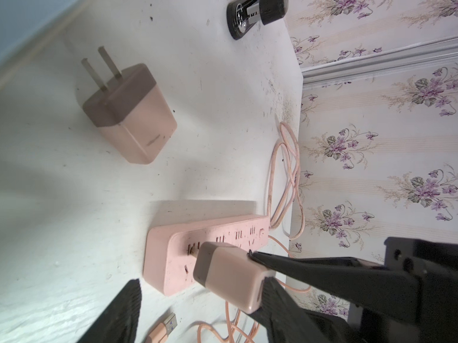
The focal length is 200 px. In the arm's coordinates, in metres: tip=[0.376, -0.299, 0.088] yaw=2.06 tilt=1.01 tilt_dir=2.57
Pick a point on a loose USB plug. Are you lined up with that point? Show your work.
Loose USB plug: at (164, 326)
Where the gripper would land, going straight down: (115, 250)
Offset right in the image ≈ 0.043 m
Offset up in the image ≈ -0.076 m
Image right, in the arm's axes = (cos(yaw), sin(yaw)) = (cos(2.06), sin(2.06)) = (-0.470, 0.883)
Image up, in the arm's axes = (-sin(yaw), cos(yaw)) = (-0.883, -0.470)
Move = offset right * image right + offset up * image up = 0.043 * (-0.470, 0.883) + (-0.076) * (-0.883, -0.470) = (0.047, 0.074) m
New position = tip + move = (0.376, -0.299) + (0.047, 0.074) = (0.423, -0.225) m
Distance to move = sqrt(0.047^2 + 0.074^2) = 0.088 m
Lined up (within 0.02 m)? 0.088 >= 0.02, so no
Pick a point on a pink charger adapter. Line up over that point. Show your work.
Pink charger adapter: at (226, 277)
Where the gripper would land, going straight down: (115, 250)
Offset right in the image ≈ 0.033 m
Offset up in the image ≈ -0.011 m
Image right, in the arm's axes = (cos(yaw), sin(yaw)) = (cos(2.06), sin(2.06)) = (-0.470, 0.883)
Image up, in the arm's axes = (-sin(yaw), cos(yaw)) = (-0.883, -0.470)
Move = offset right * image right + offset up * image up = 0.033 * (-0.470, 0.883) + (-0.011) * (-0.883, -0.470) = (-0.006, 0.034) m
New position = tip + move = (0.376, -0.299) + (-0.006, 0.034) = (0.370, -0.265) m
Distance to move = sqrt((-0.006)^2 + 0.034^2) = 0.035 m
Lined up before the move (within 0.02 m)? 0.035 >= 0.02, so no
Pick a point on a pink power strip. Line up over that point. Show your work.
Pink power strip: at (177, 252)
Where the gripper would land, going straight down: (115, 250)
Offset right in the image ≈ 0.033 m
Offset up in the image ≈ -0.005 m
Image right, in the arm's axes = (cos(yaw), sin(yaw)) = (cos(2.06), sin(2.06)) = (-0.470, 0.883)
Image up, in the arm's axes = (-sin(yaw), cos(yaw)) = (-0.883, -0.470)
Move = offset right * image right + offset up * image up = 0.033 * (-0.470, 0.883) + (-0.005) * (-0.883, -0.470) = (-0.011, 0.031) m
New position = tip + move = (0.376, -0.299) + (-0.011, 0.031) = (0.365, -0.268) m
Distance to move = sqrt((-0.011)^2 + 0.031^2) = 0.033 m
Lined up before the move (within 0.02 m)? 0.033 >= 0.02, so no
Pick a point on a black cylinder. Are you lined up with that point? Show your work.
Black cylinder: at (257, 15)
Where the gripper would land, going straight down: (115, 250)
Offset right in the image ≈ 0.153 m
Offset up in the image ≈ 0.218 m
Image right, in the arm's axes = (cos(yaw), sin(yaw)) = (cos(2.06), sin(2.06)) = (-0.470, 0.883)
Image up, in the arm's axes = (-sin(yaw), cos(yaw)) = (-0.883, -0.470)
Move = offset right * image right + offset up * image up = 0.153 * (-0.470, 0.883) + 0.218 * (-0.883, -0.470) = (-0.264, 0.033) m
New position = tip + move = (0.376, -0.299) + (-0.264, 0.033) = (0.112, -0.266) m
Distance to move = sqrt((-0.264)^2 + 0.033^2) = 0.266 m
Lined up (within 0.02 m)? 0.266 >= 0.02, so no
